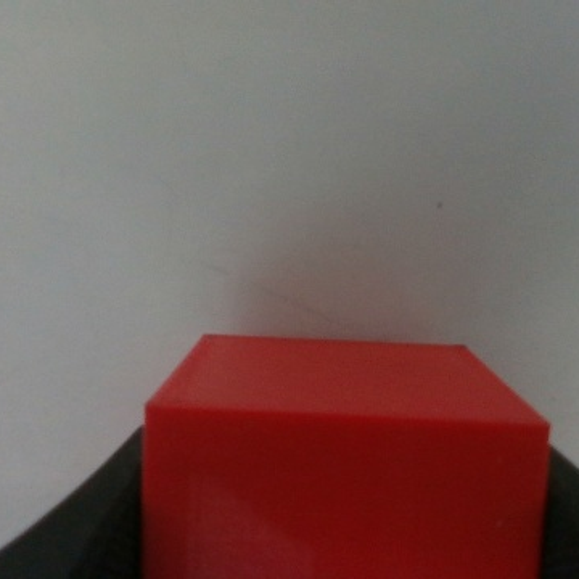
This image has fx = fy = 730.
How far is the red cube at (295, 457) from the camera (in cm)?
9.4
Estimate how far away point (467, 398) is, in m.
0.104
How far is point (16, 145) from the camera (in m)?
0.136
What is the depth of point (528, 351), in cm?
14.5
